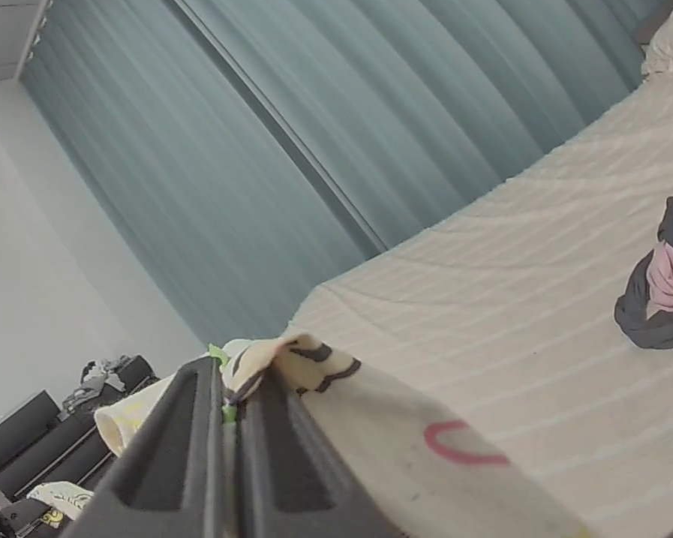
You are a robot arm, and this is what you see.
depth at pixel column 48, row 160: 7.3 feet.
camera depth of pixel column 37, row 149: 7.1 feet.
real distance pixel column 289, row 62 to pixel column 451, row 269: 3.7 feet.
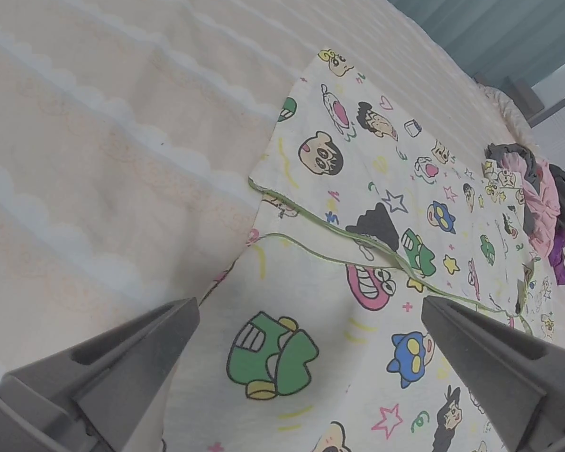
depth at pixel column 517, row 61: 3.0 feet.
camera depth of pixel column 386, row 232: 0.6 feet.
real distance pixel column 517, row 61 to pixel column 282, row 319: 6.6 feet.
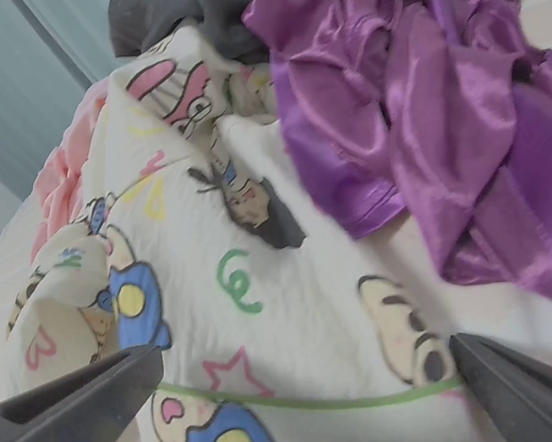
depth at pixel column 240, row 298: 0.3 feet.
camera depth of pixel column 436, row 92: 0.3 feet.
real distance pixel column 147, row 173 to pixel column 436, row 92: 0.4 feet.
